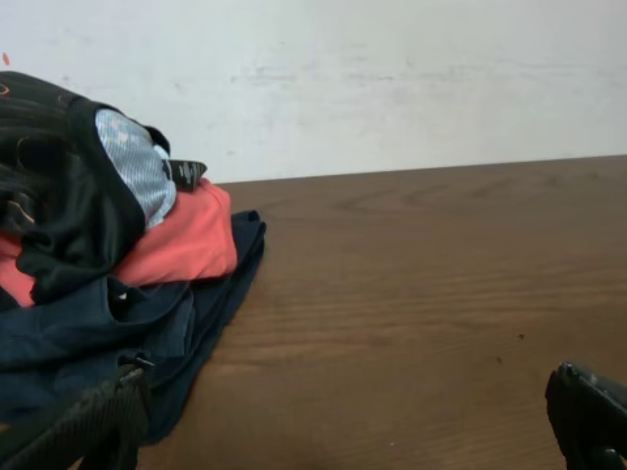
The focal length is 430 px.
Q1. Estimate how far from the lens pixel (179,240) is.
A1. 13.3 inches.

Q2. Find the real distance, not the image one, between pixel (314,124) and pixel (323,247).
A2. 8.4 inches.

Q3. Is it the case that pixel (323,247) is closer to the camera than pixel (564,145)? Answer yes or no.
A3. Yes.

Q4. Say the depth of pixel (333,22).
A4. 21.1 inches.

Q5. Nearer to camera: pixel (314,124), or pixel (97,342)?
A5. Pixel (97,342).

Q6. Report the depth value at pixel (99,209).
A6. 11.0 inches.

